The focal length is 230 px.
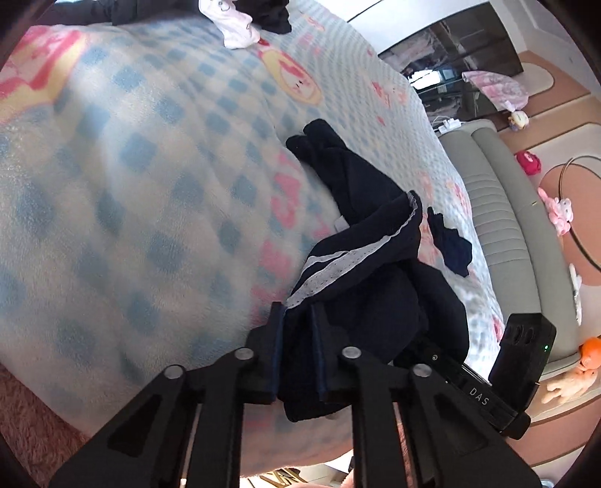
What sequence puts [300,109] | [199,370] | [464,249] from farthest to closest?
1. [464,249]
2. [300,109]
3. [199,370]

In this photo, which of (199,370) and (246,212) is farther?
(246,212)

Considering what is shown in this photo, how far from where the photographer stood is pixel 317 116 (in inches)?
9.15

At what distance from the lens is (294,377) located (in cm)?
10.1

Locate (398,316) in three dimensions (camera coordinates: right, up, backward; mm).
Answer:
(60, -44, -128)

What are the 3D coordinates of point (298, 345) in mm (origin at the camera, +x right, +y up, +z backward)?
(-1, -51, -108)

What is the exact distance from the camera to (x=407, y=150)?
2.045 ft

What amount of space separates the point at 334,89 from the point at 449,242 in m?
0.448

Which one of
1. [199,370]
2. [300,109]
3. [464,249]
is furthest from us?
[464,249]

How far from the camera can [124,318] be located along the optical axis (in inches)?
2.55

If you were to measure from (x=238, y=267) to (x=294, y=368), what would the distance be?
0.188ft

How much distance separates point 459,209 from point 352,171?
74.0 cm

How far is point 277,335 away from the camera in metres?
0.089

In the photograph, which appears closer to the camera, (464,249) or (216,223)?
(216,223)

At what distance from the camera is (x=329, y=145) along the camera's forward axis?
0.609ft

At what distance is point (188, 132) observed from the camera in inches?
3.80

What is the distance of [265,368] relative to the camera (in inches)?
2.86

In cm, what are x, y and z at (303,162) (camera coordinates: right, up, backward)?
(0.2, 6.5, -17.7)

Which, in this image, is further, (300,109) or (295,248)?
(300,109)

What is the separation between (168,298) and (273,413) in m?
0.082

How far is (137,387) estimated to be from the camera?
0.197 ft

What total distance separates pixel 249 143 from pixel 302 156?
0.189 feet

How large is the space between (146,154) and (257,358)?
0.312 ft
